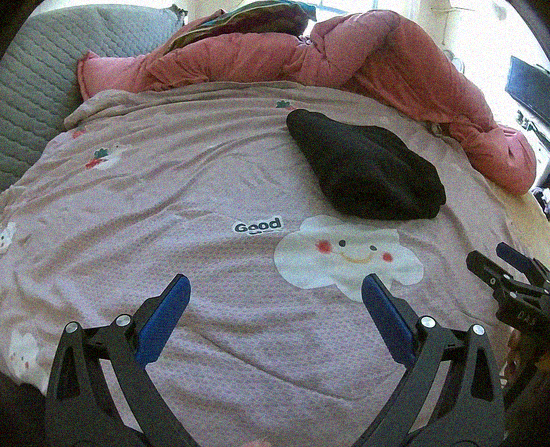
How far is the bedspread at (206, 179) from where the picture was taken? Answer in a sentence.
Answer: The distance between the lens and the bedspread at (206, 179) is 0.270 m.
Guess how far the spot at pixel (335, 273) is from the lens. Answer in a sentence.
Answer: The distance between the camera and the spot at pixel (335, 273) comes out to 0.177 m.
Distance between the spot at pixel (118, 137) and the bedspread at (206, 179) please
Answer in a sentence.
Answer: A straight line from the spot at pixel (118, 137) to the bedspread at (206, 179) would be 0.279 m long.
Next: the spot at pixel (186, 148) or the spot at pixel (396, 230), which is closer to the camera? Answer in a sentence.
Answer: Comparing the spot at pixel (186, 148) and the spot at pixel (396, 230), the smaller distance from the camera belongs to the spot at pixel (396, 230).
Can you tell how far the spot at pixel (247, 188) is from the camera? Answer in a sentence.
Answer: Relative to the camera, the spot at pixel (247, 188) sits at a depth of 0.259 m.
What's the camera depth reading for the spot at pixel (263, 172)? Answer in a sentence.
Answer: The distance from the camera to the spot at pixel (263, 172) is 0.285 m.
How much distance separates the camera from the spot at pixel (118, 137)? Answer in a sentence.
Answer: Seen from the camera, the spot at pixel (118, 137) lies at a depth of 0.335 m.
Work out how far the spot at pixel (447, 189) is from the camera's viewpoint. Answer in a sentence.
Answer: The distance between the lens and the spot at pixel (447, 189) is 0.307 m.
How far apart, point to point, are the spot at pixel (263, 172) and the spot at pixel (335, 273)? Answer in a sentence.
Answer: In the real scene, the spot at pixel (263, 172) and the spot at pixel (335, 273) are separated by 0.170 m, point to point.
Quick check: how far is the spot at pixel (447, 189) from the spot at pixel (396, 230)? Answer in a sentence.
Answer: Taking depth into account, the spot at pixel (447, 189) and the spot at pixel (396, 230) are 0.228 m apart.
